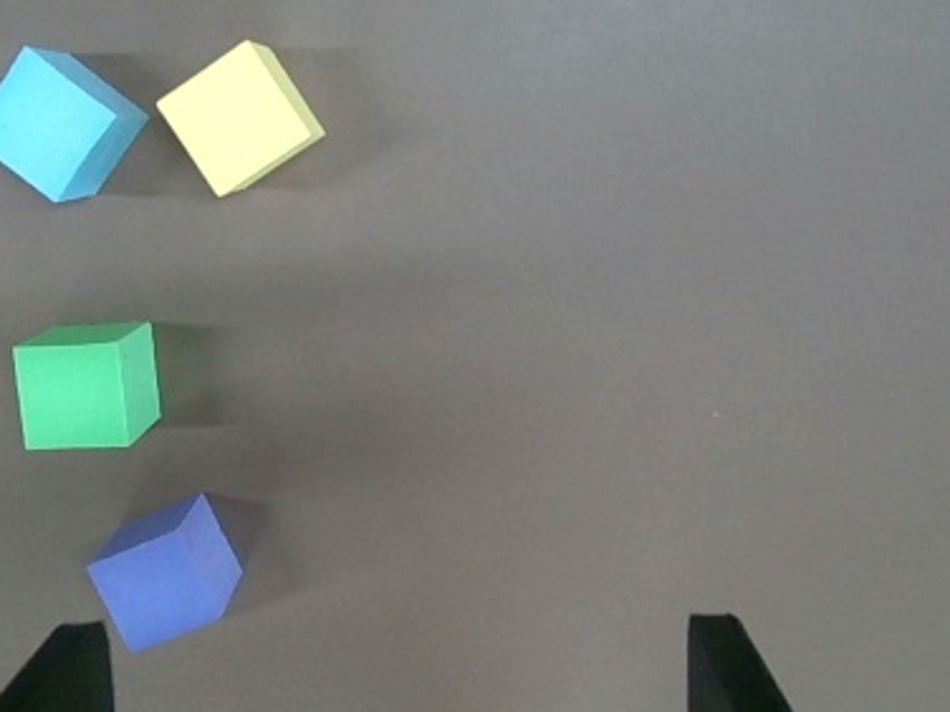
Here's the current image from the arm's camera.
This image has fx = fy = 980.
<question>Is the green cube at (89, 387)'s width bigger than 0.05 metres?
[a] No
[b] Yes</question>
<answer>[b] Yes</answer>
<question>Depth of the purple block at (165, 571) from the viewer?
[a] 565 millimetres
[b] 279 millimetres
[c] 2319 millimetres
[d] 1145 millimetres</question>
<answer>[a] 565 millimetres</answer>
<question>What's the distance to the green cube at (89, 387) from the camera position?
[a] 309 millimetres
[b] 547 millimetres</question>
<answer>[b] 547 millimetres</answer>
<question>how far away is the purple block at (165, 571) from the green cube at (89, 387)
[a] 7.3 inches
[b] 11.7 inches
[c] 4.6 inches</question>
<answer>[c] 4.6 inches</answer>
